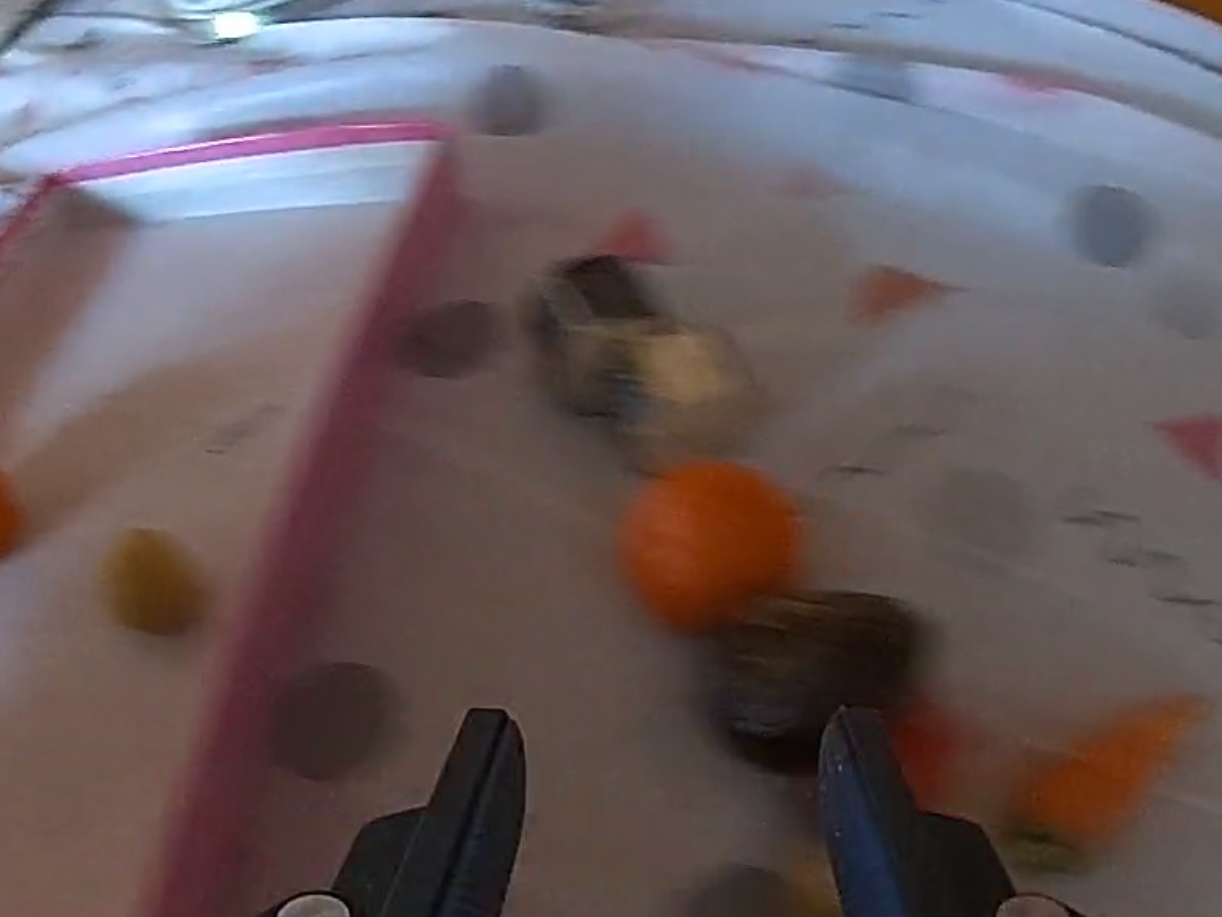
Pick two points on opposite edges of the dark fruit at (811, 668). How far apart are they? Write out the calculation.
Actual span: about 4.6 cm
Edge pixels: (714, 729), (909, 608)
Span in the image = sqrt((909 - 714)^2 + (729 - 608)^2) = 229 px
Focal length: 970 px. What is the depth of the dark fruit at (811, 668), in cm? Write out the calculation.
Distance from the camera = focal length * actual span / span in the image = 970 * 4.6 / 229 = 19.5 cm
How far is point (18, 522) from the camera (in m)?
0.252
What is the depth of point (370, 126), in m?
0.315
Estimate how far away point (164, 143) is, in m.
0.378
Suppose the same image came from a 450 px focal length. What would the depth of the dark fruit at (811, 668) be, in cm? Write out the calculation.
Distance from the camera = focal length * actual span / span in the image = 450 * 4.6 / 229 = 9.0 cm
